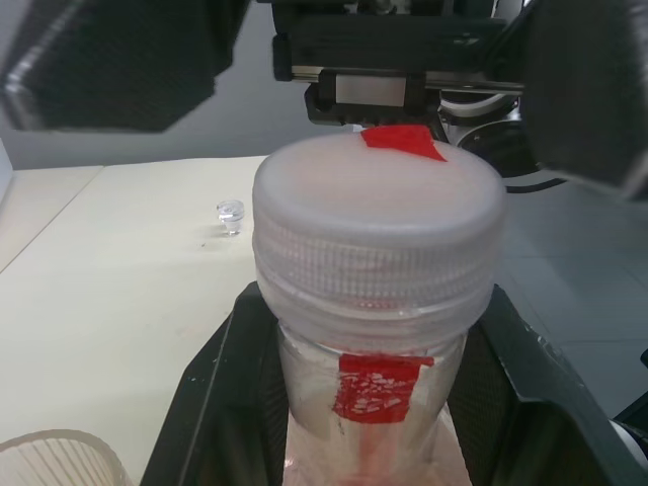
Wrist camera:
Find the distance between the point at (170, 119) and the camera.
8.0 cm.
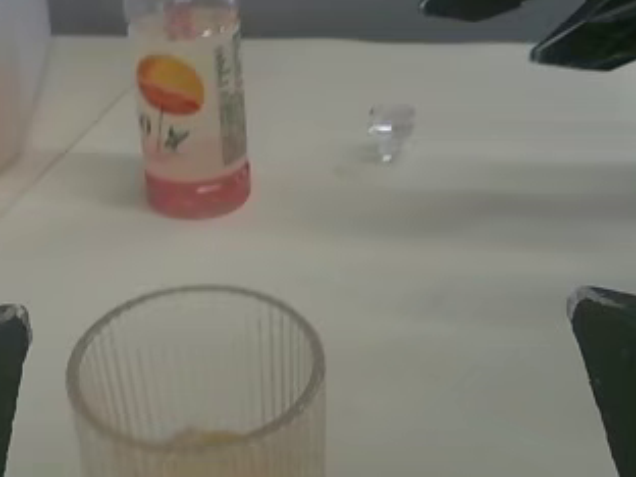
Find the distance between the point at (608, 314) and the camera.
9.4 cm.
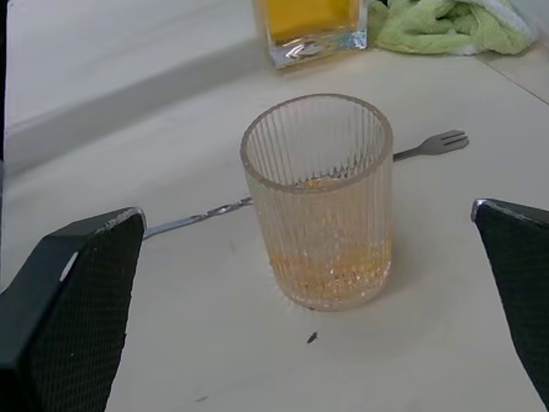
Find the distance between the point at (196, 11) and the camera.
52.7 cm.
